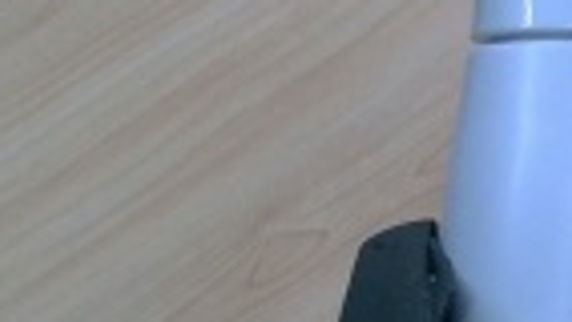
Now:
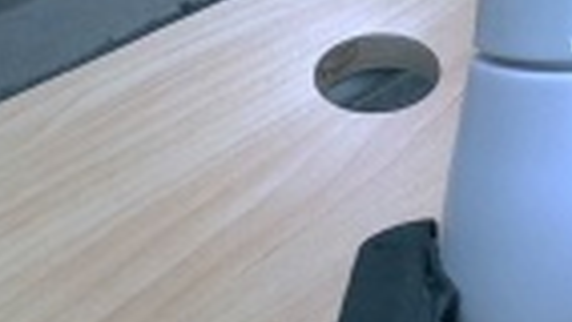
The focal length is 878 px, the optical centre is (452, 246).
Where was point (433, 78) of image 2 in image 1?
out of view
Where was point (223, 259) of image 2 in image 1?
out of view
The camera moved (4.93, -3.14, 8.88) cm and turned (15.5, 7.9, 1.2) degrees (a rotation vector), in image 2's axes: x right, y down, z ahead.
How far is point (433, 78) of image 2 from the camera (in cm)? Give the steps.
Match in image 1: out of view, so can't triangulate
Estimated depth: about 34.2 cm
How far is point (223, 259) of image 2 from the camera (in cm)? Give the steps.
Match in image 1: out of view, so can't triangulate
Estimated depth: about 28.1 cm
